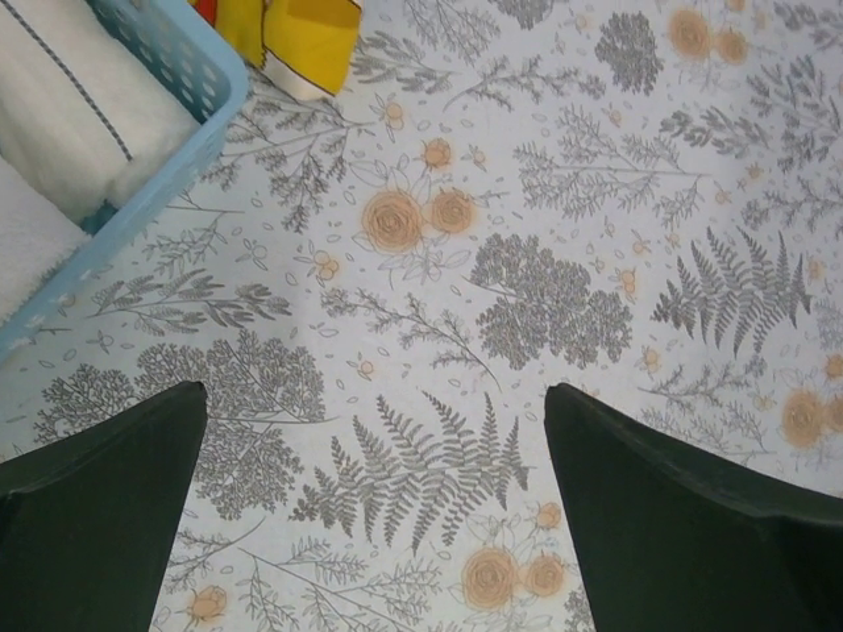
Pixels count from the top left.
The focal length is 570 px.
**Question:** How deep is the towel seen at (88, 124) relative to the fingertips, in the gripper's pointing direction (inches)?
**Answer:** It's 5.8 in.

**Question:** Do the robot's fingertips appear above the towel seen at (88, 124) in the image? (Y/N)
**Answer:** N.

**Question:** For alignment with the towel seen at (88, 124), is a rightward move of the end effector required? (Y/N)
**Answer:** N.

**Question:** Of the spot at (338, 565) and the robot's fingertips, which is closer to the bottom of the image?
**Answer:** The spot at (338, 565) is closer to the bottom edge than the robot's fingertips.

